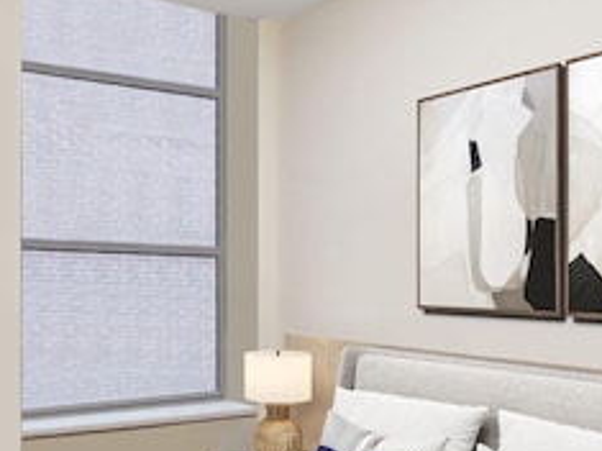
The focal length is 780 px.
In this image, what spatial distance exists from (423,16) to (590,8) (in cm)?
83

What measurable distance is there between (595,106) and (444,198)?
29.2 inches

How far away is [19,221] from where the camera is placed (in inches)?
140

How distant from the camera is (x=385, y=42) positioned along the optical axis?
3659 millimetres

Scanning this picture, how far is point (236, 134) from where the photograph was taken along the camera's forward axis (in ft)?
14.6

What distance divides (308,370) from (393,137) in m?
1.14

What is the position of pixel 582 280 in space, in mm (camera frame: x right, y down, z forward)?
(962, 195, 2734)

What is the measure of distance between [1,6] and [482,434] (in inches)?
109

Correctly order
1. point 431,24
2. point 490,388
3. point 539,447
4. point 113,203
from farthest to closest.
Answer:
1. point 113,203
2. point 431,24
3. point 490,388
4. point 539,447

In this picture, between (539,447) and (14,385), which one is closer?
(539,447)

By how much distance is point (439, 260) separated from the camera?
129 inches

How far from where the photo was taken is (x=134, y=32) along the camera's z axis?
4266 mm

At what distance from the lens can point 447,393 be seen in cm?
296

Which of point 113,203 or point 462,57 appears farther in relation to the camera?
point 113,203

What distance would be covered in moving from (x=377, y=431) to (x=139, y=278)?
1.83m

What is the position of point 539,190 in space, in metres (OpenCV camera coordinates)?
(0.86, -0.12, 2.91)

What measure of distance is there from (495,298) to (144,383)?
2045 mm

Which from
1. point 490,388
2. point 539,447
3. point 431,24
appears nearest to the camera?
point 539,447

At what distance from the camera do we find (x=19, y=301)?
3.54 meters

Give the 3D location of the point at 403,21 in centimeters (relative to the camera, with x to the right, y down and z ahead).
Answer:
(45, -89, 356)

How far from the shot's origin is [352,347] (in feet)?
11.9

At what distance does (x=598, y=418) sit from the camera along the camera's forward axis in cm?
244

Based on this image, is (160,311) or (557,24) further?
(160,311)
